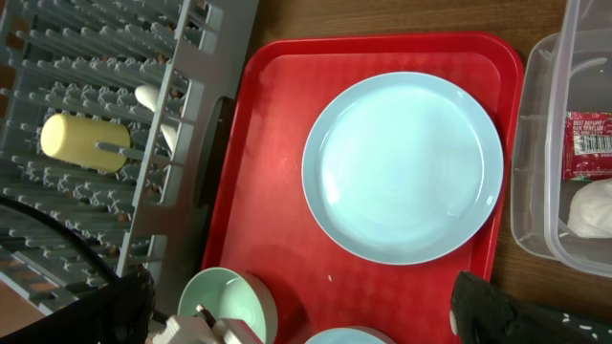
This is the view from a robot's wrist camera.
Q: How about the light-blue plate located at (x=403, y=162), does it exceed 90 mm across?
A: yes
Q: Estimate how far the red tray located at (x=337, y=290) lies from the light-blue plate located at (x=403, y=162) in the physical scene. Measure in mm. Leave out the unit.
A: 147
Q: What depth does the camera see the red tray at? Measure in mm. Leave out the unit.
A: 319
